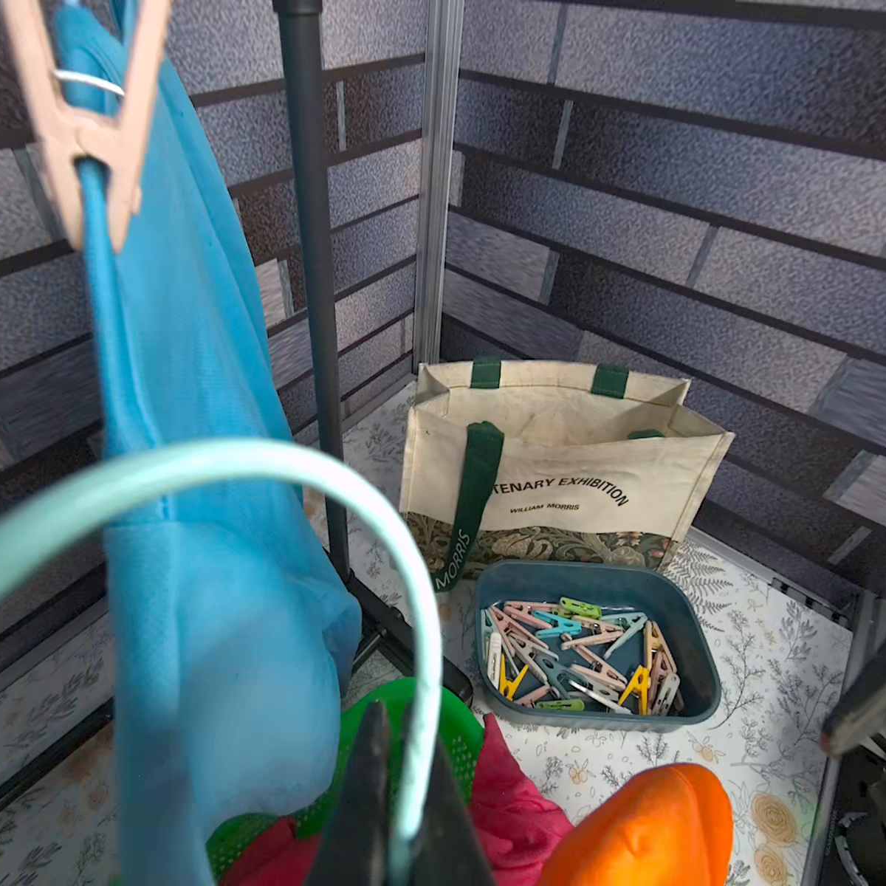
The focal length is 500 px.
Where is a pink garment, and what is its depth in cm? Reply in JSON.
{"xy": [521, 825], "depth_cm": 38.7}
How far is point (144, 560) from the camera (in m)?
0.108
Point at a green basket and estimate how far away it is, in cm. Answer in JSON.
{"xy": [462, 730], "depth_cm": 44.9}
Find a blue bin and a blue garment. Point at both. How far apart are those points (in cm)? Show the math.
Blue bin: at (516, 579), depth: about 61.4 cm
Blue garment: at (235, 613), depth: about 13.7 cm
Offset in the image plane: about 23.1 cm
Depth offset = 61.4 - 13.7 = 47.7 cm
Total distance = sqrt(offset in the image plane^2 + depth offset^2) = sqrt(23.1^2 + 47.7^2) = 53.0 cm
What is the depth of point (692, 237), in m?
0.585
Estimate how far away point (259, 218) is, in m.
0.597
